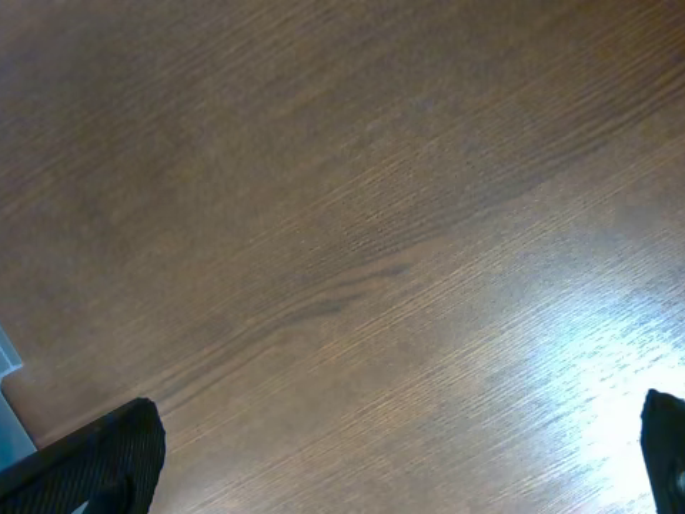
(1) does point (531, 293) exceed 20 centimetres in distance from the camera
(Y/N)
Solution: Y
(2) Could you estimate how far point (106, 359) is from the camera?
Solution: approx. 34.2 centimetres
(3) Work out how far point (581, 446) is from the camera's viewpoint.
Solution: approx. 32.0 centimetres
(4) In this photo, does point (133, 209) lie less than 20 centimetres from the point the shot was taken from? (Y/N)
Solution: N
